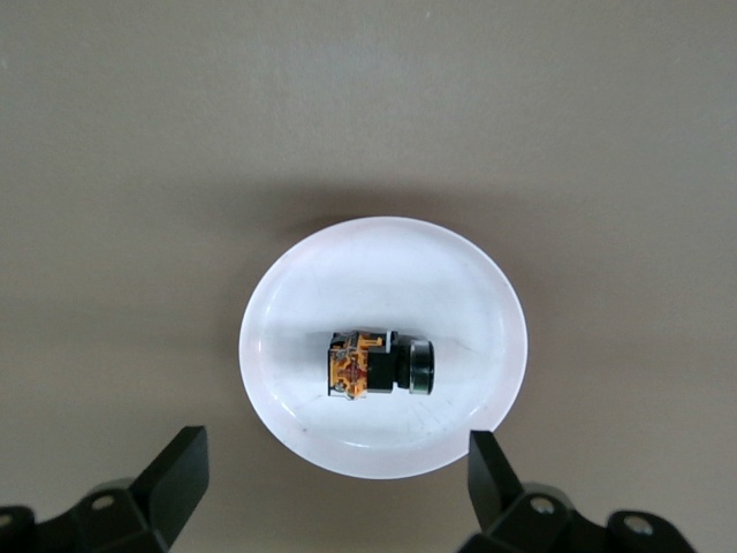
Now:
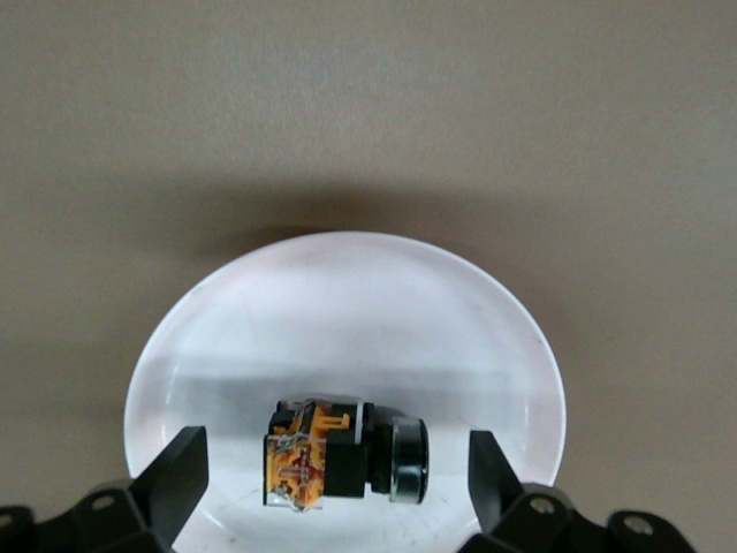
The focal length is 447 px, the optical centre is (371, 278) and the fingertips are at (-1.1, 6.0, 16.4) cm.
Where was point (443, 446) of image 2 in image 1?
[447, 363]
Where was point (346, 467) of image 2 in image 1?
[380, 369]
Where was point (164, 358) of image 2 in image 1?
[260, 305]
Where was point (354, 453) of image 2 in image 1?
[385, 359]
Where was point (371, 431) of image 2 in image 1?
[396, 345]
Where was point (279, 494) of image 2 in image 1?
[338, 389]
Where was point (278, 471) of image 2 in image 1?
[337, 373]
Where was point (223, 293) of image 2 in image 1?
[297, 261]
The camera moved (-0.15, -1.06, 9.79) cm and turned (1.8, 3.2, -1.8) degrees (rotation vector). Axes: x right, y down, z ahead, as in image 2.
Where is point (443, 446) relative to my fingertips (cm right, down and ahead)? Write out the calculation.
Match in image 1: (447, 363)
Lens distortion: small
With the camera's turn undone = (447, 363) rotated by (-1.8, -3.2, 1.8) degrees = (419, 379)
Shift in y = 379 − 446 = -67 px
Pixels from centre = 379 − 278 = 101 px
Depth = (focal length × move down − pixels from centre × move ahead) ÷ shift = (447 × (-1.06) − 101 × 9.79) ÷ (-67) = (-473.82 − 988.79) ÷ (-67) = -1462.61 ÷ (-67) = 21.8 cm
Right of the camera = (x − centre x) × depth ÷ focal length = (443 − 371) × 21.8 ÷ 447 = 3.5 cm
Down from the camera = (y − centre y) × depth ÷ focal length = (446 − 278) × 21.8 ÷ 447 = 8.2 cm
Offset = (right, down, depth) − fingertips = (3.5, 8.2, 21.8) − (-1.1, 6.0, 16.4) = (4.6, 2.2, 5.4) cm
Would closing now pinch that exact spot? no
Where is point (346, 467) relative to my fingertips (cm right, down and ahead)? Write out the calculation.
Match in image 1: (380, 369)
Lens distortion: small
With the camera's turn undone = (380, 369) rotated by (-1.8, -3.2, 1.8) degrees = (352, 384)
Shift in y = 384 − 467 = -83 px
Pixels from centre = 384 − 278 = 106 px
Depth = (focal length × move down − pixels from centre × move ahead) ÷ shift = (447 × (-1.06) − 106 × 9.79) ÷ (-83) = (-473.82 − 1037.74) ÷ (-83) = -1511.56 ÷ (-83) = 18.2 cm
Right of the camera = (x − centre x) × depth ÷ focal length = (346 − 371) × 18.2 ÷ 447 = -1.0 cm
Down from the camera = (y − centre y) × depth ÷ focal length = (467 − 278) × 18.2 ÷ 447 = 7.7 cm
Offset = (right, down, depth) − fingertips = (-1.0, 7.7, 18.2) − (-1.1, 6.0, 16.4) = (0.1, 1.7, 1.8) cm
Would closing now pinch that exact spot? no
